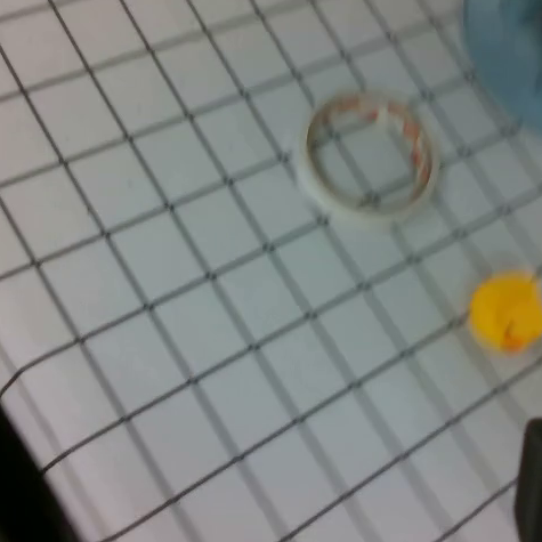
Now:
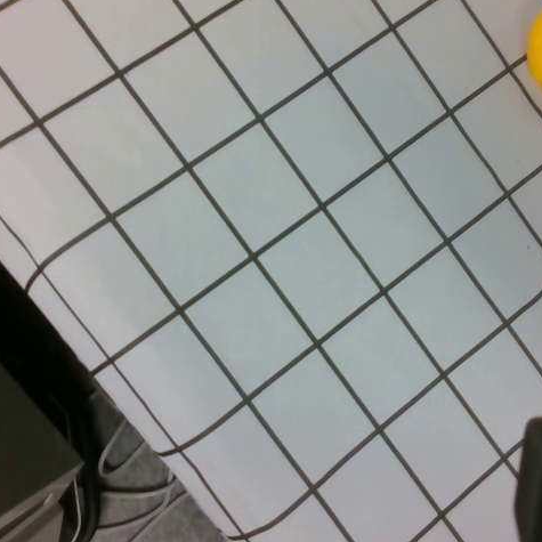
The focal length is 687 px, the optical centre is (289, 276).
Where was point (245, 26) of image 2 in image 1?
[254, 275]
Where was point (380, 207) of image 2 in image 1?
[346, 425]
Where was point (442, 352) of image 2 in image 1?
out of view
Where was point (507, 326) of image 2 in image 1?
[446, 540]
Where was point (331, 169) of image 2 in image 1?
[309, 390]
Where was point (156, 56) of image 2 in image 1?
[183, 292]
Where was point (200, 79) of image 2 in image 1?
[214, 312]
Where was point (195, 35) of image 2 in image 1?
[215, 279]
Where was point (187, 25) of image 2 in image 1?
[209, 271]
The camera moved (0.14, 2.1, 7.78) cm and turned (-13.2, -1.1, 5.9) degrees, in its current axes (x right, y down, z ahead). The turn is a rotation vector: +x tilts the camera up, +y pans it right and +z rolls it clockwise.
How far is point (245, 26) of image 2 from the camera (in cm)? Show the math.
In image 1: (254, 275)
Lens distortion: small
Without the rotation = (254, 275) rotated by (13.2, 1.1, -5.9) degrees = (258, 117)
Disparity in y = 117 - 26 = 91 px
Pixels from centre = 117 - 276 = -159 px
Depth = (focal length · move down - pixels from centre · move ahead) / disparity = (687 · 2.1 - (-159) · 7.78) / 91 = (1442.7 - (-1237.02)) / 91 = 2679.72 / 91 = 29.4 cm
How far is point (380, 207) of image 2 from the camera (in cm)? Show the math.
In image 1: (346, 425)
Lens distortion: small
Without the rotation = (346, 425) rotated by (13.2, 1.1, -5.9) degrees = (365, 258)
Disparity in y = 258 - 207 = 51 px
Pixels from centre = 258 - 276 = -18 px
Depth = (focal length · move down - pixels from centre · move ahead) / disparity = (687 · 2.1 - (-18) · 7.78) / 51 = (1442.7 - (-140.04)) / 51 = 1582.74 / 51 = 31.0 cm
